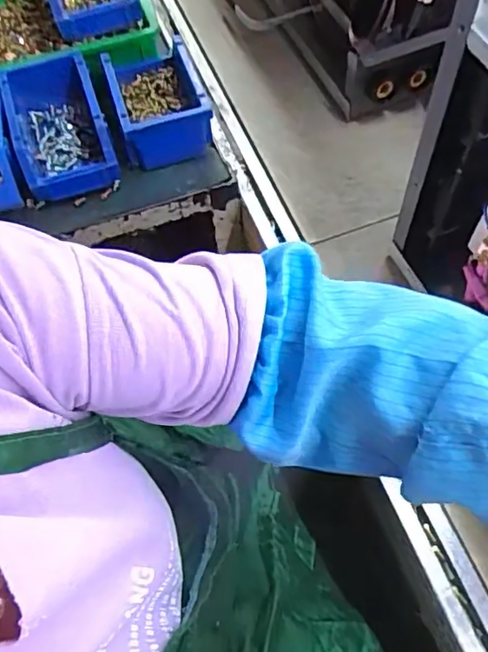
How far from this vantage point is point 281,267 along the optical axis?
0.891 ft

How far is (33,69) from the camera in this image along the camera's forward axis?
2.182 ft

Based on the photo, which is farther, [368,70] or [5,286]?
[368,70]

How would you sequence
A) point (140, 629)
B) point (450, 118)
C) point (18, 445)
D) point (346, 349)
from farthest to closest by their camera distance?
point (450, 118), point (140, 629), point (346, 349), point (18, 445)

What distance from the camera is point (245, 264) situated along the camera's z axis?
0.281 metres

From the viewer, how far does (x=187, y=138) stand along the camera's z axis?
0.642 m

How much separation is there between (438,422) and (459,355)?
30 mm

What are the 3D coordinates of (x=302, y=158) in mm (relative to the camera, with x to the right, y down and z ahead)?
(73, -208, 697)

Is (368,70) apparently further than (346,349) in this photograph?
Yes

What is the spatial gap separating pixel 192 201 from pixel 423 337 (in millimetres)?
471

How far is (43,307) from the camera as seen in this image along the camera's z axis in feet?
0.765

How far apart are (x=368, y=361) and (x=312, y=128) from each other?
54.8 centimetres

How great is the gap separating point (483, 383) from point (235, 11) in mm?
749

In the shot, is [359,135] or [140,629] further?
[359,135]

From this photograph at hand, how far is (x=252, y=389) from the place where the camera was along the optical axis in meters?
0.268

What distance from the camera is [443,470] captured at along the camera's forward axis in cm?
23.4

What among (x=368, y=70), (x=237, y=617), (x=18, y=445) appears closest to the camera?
(x=18, y=445)

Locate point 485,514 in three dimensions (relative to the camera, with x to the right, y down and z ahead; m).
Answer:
(0.106, 0.082, 0.243)

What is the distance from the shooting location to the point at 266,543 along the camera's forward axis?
62.8 centimetres

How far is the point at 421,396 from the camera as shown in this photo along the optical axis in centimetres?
24.4

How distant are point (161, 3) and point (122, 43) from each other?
229 millimetres

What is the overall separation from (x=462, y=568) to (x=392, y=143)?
1.562ft

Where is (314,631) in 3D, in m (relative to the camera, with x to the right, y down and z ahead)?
(0.072, 0.309, 0.559)
